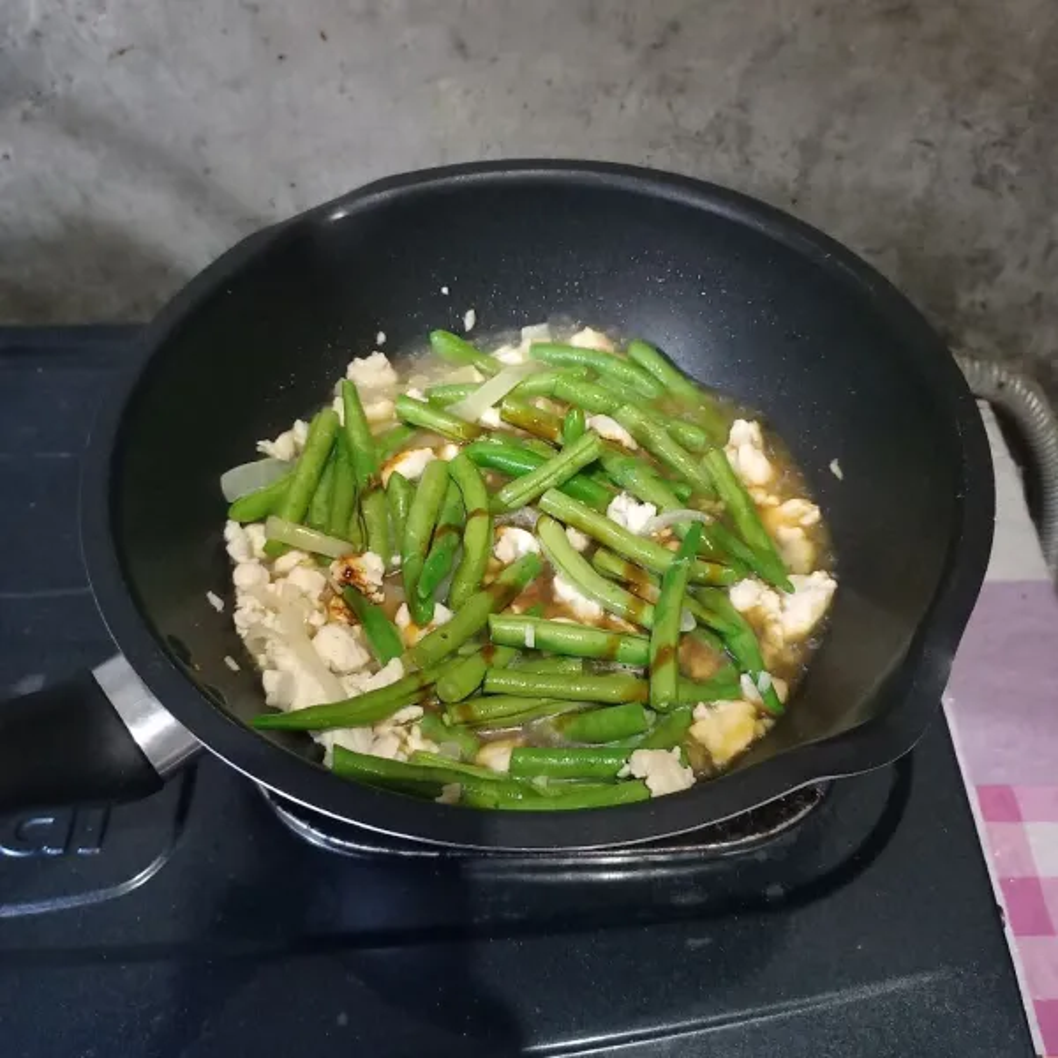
what length is the green bean located at (626, 540)
Answer: Around 6.7cm
Tell me how wide the wok interior is.
Answer: Around 26.3cm
What does the sliced onion located at (494, 390) measure across?
Answer: Around 0.8cm
Do you know how wide the green bean located at (626, 540) is?
Answer: Around 0.7cm
the wok rim, width
Answer: Around 23.1cm
For this image, determine the depth of the wok rim.
Answer: Around 38.9cm
Say the depth of the crumbled tofu piece located at (785, 605).
Answer: Around 49.4cm
